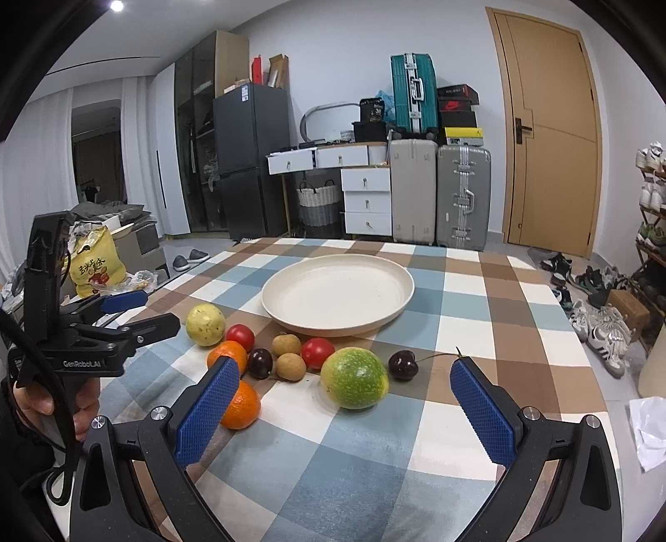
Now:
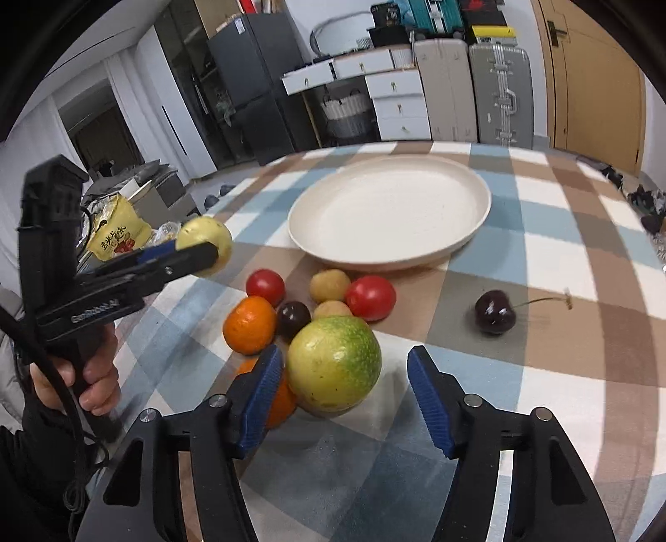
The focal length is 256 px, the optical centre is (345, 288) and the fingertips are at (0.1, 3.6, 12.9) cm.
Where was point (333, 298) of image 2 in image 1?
[290, 351]
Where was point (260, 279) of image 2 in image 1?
[238, 330]
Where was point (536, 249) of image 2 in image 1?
[448, 326]
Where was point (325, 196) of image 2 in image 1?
[292, 279]
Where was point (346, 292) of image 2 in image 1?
[299, 349]
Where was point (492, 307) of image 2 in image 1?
[400, 360]
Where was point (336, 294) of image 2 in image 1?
[292, 349]
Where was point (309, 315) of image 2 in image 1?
[271, 361]
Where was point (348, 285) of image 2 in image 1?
[300, 345]
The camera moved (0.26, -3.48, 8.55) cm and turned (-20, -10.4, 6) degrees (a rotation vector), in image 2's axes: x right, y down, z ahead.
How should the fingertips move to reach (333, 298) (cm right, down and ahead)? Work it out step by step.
In image 1: (290, 351)
Lens distortion: small
With the camera's turn undone = (290, 351) rotated by (20, 10.4, -6) degrees = (340, 263)
Parallax in y = 263 - 298 = -35 px
Pixels from centre = 263 - 288 = -25 px
Depth = (focal length * move down - pixels from centre * move ahead) / parallax = (256 * (-3.48) - (-25) * 8.55) / (-35) = (-890.88 - (-213.75)) / (-35) = -677.13 / (-35) = 19.3 cm
Right of the camera = (x - centre x) * depth / focal length = (333 - 345) * 19.3 / 256 = -0.9 cm
Down from the camera = (y - centre y) * depth / focal length = (298 - 288) * 19.3 / 256 = 0.8 cm
From the fingertips = (right, down, depth) - fingertips = (-0.9, 0.8, 19.3) - (0.1, 3.6, 12.9) = (-1.0, -2.8, 6.4) cm
Between the fingers? no
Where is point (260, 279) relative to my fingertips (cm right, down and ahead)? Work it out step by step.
In image 1: (238, 330)
Lens distortion: too large to triangulate
Depth ~ 21.9 cm
Right of the camera ~ -7.6 cm
Down from the camera ~ -0.8 cm
From the fingertips = (right, down, depth) - fingertips = (-7.6, -0.8, 21.9) - (0.1, 3.6, 12.9) = (-7.7, -4.4, 9.0) cm
Between the fingers? no
